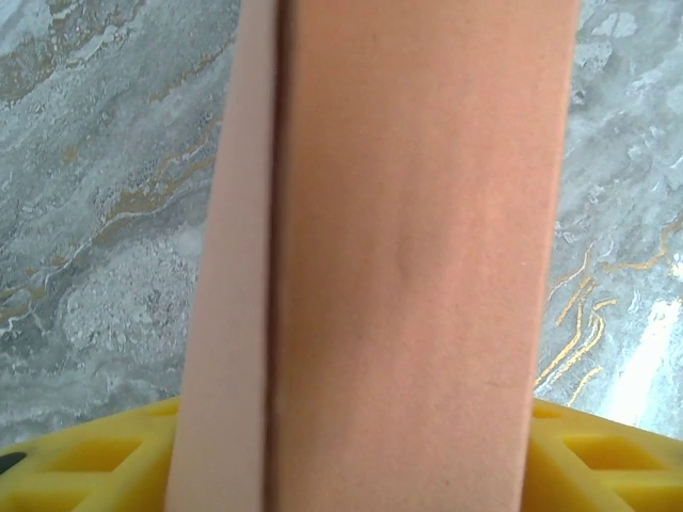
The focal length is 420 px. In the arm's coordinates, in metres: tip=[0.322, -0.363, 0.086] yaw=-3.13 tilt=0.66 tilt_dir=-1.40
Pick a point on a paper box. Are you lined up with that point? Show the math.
Paper box: at (406, 267)
Where the gripper would land if lowered vertically: (352, 414)
Gap right in the image: about 0.012 m
Gap up in the image: about 0.025 m
Image right, in the arm's axes = (cos(yaw), sin(yaw)) = (cos(-3.13), sin(-3.13)) = (-1.000, -0.012)
Image up, in the arm's axes = (-sin(yaw), cos(yaw)) = (0.012, -1.000)
Move = gap right * image right + gap up * image up = 0.012 * (-1.000, -0.012) + 0.025 * (0.012, -1.000) = (-0.012, -0.025) m
Goal = tip + move = (0.322, -0.363) + (-0.012, -0.025) = (0.310, -0.388) m
Length of the move = sqrt((-0.012)^2 + (-0.025)^2) = 0.028 m
Lined up (within 0.02 m)? 0.028 >= 0.02, so no
